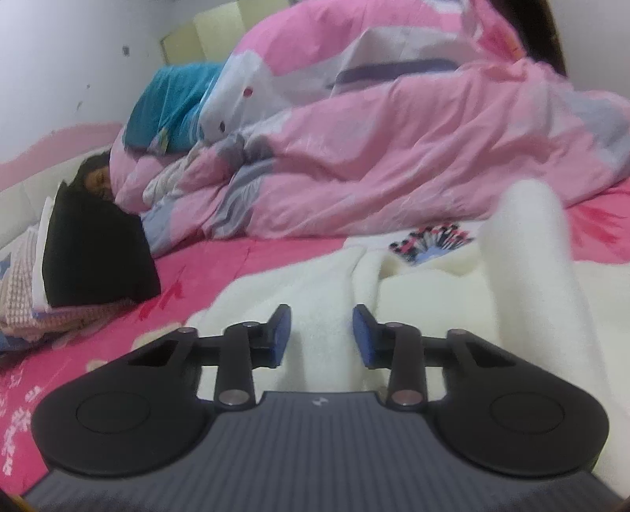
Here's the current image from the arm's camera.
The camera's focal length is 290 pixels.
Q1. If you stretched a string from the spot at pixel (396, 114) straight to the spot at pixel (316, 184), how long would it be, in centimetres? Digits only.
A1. 14.9

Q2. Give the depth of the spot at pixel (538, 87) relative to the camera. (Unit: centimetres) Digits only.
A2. 26.4

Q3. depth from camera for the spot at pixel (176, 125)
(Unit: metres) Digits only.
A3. 0.645

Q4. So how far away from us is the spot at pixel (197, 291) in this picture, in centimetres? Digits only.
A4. 38.4

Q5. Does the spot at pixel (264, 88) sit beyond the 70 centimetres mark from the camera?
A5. Nope

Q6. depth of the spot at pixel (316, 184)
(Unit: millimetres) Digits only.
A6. 411

